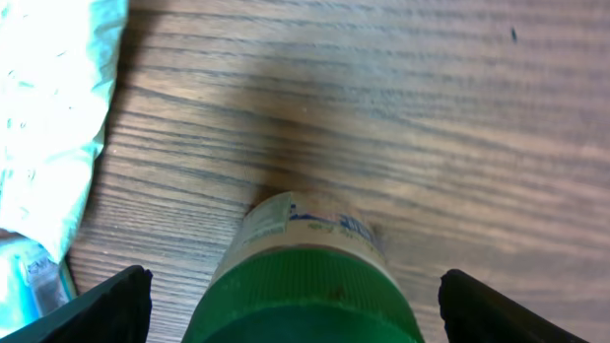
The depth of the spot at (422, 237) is 0.153m.
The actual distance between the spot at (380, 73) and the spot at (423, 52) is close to 0.020m.
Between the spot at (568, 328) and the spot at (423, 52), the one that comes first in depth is the spot at (423, 52).
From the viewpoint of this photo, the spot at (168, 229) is 0.151m away.
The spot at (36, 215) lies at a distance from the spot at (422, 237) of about 0.165m.
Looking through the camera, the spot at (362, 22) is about 0.132m away.
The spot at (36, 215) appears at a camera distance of 0.125m.
